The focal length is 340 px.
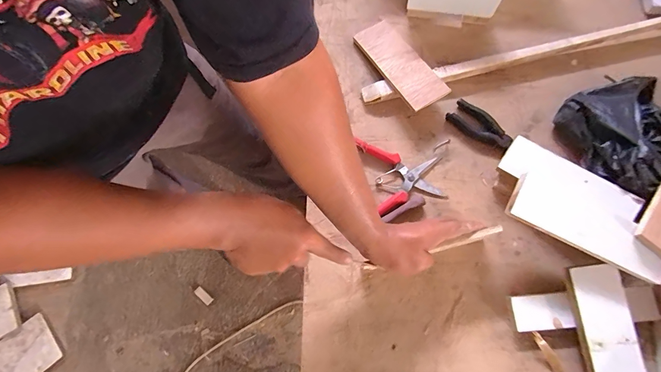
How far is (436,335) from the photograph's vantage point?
500 millimetres

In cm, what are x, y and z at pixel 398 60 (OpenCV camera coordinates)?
(11.7, -21.6, 58.5)

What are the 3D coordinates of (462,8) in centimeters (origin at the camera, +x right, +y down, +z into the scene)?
(22.9, -30.9, 59.4)

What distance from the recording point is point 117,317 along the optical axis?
3.927ft

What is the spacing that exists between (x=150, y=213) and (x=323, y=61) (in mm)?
217

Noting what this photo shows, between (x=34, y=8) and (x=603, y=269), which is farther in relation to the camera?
(x=603, y=269)

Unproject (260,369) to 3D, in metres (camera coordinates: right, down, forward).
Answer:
(-0.235, 0.612, 1.137)

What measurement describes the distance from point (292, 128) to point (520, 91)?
46.1cm

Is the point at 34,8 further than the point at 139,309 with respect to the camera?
No

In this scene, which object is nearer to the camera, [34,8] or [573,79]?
[34,8]

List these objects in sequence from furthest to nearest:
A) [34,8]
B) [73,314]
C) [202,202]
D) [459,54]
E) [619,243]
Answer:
[73,314], [459,54], [619,243], [202,202], [34,8]

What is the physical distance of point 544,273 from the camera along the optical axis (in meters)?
0.502

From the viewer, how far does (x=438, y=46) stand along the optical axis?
0.619 metres

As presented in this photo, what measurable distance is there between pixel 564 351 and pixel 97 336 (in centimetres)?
135.1

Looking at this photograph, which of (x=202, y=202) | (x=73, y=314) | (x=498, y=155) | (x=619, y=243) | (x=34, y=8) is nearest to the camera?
(x=34, y=8)

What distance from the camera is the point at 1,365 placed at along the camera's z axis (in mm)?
1124

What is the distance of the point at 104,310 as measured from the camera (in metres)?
1.201

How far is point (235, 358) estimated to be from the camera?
1151 mm

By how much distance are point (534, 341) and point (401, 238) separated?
252 mm

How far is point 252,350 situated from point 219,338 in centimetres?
12.6

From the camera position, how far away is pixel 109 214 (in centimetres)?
30.3

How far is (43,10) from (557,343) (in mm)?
672

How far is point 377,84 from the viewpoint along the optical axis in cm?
59.4
